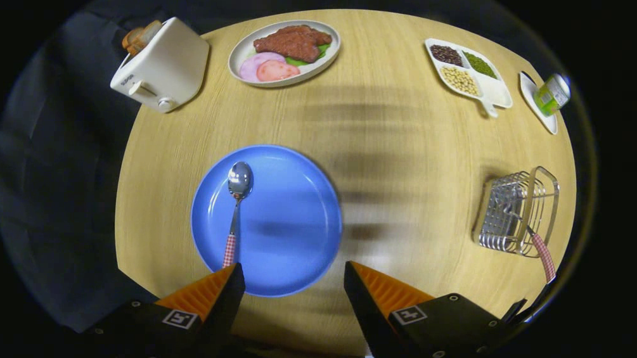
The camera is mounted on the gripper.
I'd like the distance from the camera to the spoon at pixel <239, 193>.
10.3 inches.
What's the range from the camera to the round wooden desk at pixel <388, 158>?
9.7 inches.
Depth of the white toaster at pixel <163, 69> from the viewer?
8.9 inches.
